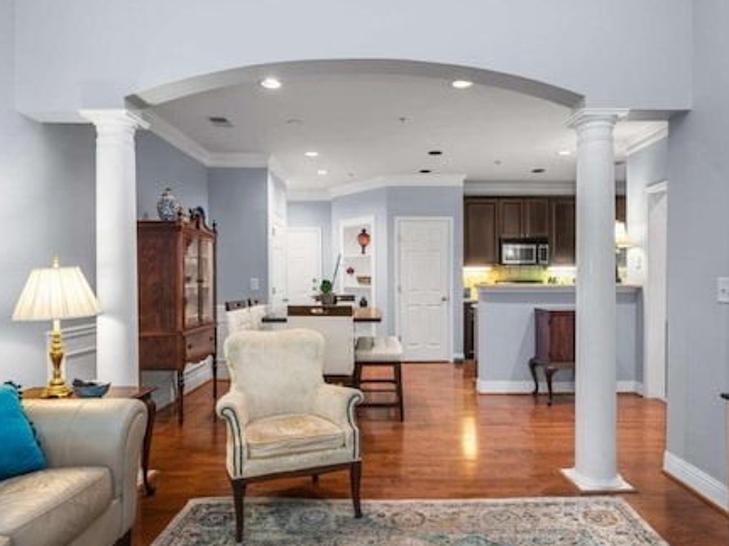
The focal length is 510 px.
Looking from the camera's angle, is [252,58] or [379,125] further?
[379,125]

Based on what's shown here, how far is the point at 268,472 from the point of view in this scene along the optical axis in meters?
2.47

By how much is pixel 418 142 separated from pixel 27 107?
12.0 ft

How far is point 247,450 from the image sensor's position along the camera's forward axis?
8.04 ft

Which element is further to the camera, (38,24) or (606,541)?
(38,24)

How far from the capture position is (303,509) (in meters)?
2.69

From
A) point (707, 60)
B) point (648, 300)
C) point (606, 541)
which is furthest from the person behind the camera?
point (648, 300)

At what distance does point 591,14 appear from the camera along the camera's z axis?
291 cm

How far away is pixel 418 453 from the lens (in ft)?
11.6

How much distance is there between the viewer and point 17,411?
2.11 m

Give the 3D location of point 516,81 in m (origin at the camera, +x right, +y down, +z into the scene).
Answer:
(0.89, -1.11, 2.98)

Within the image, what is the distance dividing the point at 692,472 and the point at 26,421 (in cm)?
339

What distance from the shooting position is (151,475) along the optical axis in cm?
317

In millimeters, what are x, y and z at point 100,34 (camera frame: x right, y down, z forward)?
(-1494, -1353, 3019)

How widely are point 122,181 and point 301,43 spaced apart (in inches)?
52.0

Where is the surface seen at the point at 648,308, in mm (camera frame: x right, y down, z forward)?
(2847, 358, 5017)

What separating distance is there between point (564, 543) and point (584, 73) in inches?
98.0

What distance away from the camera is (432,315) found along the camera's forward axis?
739cm

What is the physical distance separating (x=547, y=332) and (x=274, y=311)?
10.0 feet

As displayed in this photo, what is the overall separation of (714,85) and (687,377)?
5.40ft

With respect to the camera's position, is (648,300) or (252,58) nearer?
(252,58)

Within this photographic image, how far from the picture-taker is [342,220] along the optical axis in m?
8.19

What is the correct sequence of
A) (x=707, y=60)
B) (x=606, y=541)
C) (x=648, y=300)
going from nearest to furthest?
(x=606, y=541) < (x=707, y=60) < (x=648, y=300)
